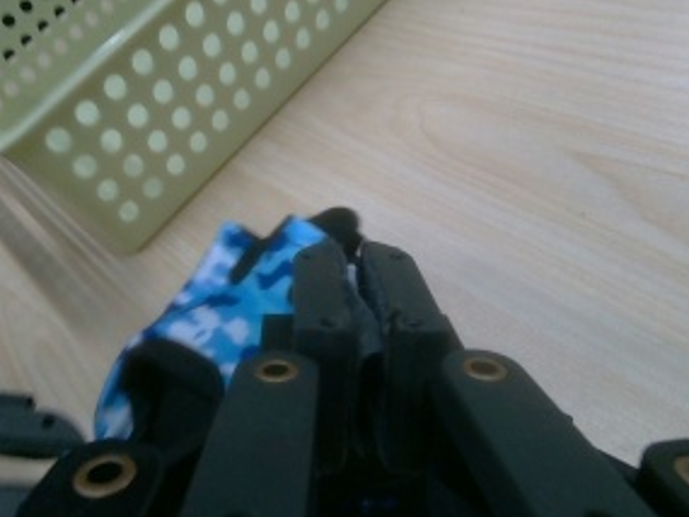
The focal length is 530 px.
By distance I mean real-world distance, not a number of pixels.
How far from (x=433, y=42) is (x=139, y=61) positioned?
0.459 ft

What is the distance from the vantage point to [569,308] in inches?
6.76

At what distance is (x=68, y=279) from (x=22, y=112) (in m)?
0.17

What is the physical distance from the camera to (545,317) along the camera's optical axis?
0.565 ft

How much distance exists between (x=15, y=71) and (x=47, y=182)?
0.20m

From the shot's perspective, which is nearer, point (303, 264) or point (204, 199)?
point (303, 264)

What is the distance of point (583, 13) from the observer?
0.24 metres

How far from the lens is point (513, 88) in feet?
0.74

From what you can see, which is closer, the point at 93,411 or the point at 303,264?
the point at 303,264

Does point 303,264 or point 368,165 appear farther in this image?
point 368,165

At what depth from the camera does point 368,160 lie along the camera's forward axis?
0.23 meters

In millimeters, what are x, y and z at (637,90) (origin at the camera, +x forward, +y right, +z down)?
(207, 110, -64)

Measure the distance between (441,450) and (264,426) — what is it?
2.7cm

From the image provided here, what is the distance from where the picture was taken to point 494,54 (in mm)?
240

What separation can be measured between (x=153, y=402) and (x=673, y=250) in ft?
0.52

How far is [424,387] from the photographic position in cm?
7.7

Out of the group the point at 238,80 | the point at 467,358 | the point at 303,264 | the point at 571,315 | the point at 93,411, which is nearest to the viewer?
the point at 467,358

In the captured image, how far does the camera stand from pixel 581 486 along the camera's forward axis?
52 mm

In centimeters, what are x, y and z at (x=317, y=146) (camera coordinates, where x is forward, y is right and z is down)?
(24.4, -1.3, -5.2)

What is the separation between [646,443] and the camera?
14.7 centimetres

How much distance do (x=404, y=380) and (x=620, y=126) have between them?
16.7cm

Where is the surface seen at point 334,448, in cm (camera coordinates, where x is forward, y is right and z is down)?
(7.7, -0.2, 2.7)

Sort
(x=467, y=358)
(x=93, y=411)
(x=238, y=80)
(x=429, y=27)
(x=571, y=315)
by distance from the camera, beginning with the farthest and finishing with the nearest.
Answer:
(x=429, y=27)
(x=238, y=80)
(x=93, y=411)
(x=571, y=315)
(x=467, y=358)
